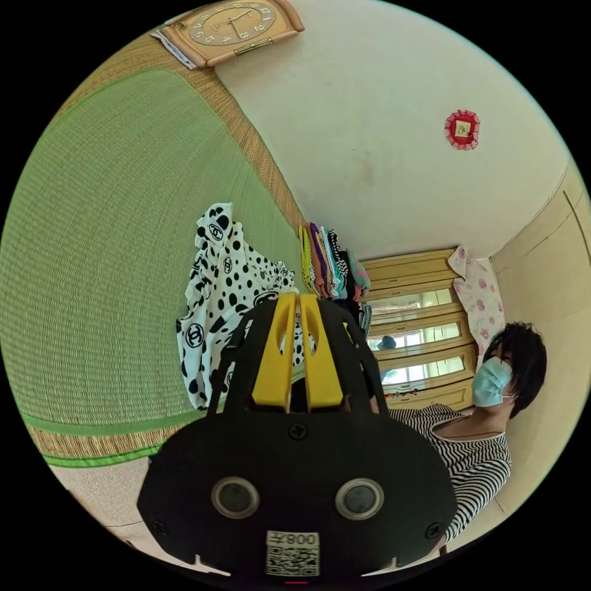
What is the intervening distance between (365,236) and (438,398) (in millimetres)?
1711

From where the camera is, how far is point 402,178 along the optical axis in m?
0.75

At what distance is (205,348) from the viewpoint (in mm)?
255

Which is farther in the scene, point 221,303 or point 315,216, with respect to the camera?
point 315,216

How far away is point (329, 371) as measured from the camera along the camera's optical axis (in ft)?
0.24

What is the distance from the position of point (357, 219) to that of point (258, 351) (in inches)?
52.69

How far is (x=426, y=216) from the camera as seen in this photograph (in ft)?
3.43

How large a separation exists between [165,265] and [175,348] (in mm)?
126

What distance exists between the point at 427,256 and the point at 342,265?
4.365 feet

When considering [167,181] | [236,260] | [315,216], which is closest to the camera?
[167,181]

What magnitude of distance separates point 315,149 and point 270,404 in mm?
950

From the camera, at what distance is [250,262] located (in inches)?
17.81

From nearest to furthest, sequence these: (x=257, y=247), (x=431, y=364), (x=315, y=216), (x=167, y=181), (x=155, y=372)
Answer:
(x=155, y=372) < (x=167, y=181) < (x=257, y=247) < (x=315, y=216) < (x=431, y=364)

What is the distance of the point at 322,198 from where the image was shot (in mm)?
968

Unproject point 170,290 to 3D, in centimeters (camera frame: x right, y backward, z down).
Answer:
(-19.5, -22.3, -1.7)

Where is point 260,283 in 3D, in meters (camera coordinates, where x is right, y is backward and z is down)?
(-0.106, -0.478, -0.049)

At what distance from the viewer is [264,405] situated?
0.06m

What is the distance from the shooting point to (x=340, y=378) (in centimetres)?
7.0

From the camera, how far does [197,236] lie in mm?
272

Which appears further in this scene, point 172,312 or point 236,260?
point 236,260

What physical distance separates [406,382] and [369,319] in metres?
0.83

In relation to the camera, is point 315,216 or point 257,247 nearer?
point 257,247

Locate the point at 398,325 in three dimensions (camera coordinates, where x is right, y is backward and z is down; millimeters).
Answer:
(981, -1542, 243)
